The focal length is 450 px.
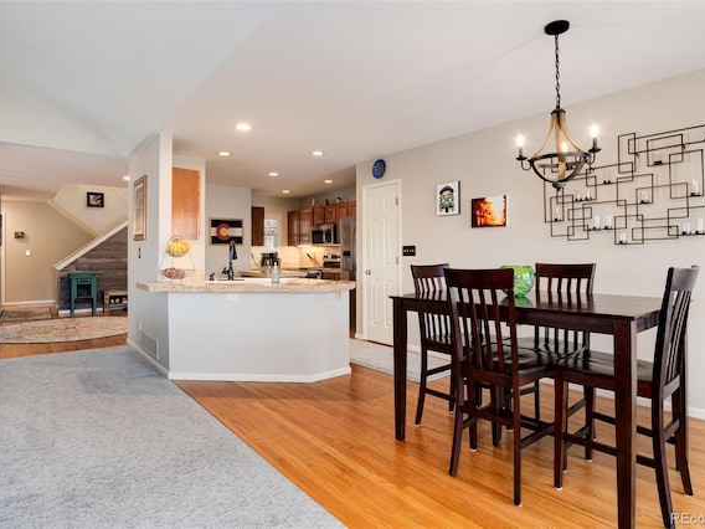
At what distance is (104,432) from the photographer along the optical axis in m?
2.78

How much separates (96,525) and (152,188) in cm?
341

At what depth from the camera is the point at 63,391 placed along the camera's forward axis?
3.61 m

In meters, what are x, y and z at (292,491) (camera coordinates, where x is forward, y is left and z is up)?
(2.08, 0.28, -1.04)

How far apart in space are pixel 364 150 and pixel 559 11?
2.97 meters

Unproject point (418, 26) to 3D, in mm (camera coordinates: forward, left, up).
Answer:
(2421, -355, 1269)

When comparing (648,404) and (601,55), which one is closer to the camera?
(601,55)

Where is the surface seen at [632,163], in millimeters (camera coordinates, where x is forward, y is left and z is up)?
(3325, -2055, 742)

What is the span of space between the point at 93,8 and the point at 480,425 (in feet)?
11.7

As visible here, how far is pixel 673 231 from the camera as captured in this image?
10.2ft

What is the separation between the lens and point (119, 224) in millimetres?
9646

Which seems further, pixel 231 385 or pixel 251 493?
pixel 231 385

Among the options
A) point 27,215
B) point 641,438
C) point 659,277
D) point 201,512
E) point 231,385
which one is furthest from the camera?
point 27,215

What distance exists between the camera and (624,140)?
336 cm

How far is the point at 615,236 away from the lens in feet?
11.2

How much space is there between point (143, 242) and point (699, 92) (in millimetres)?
4998

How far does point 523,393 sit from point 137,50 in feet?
11.0

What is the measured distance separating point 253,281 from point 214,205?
322 centimetres

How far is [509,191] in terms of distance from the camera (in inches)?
161

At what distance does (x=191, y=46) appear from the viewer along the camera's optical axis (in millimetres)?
2870

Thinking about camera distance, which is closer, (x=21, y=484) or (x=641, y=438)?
(x=21, y=484)

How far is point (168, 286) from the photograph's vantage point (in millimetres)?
3739

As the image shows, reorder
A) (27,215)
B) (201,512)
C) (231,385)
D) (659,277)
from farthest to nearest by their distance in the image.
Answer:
(27,215)
(231,385)
(659,277)
(201,512)
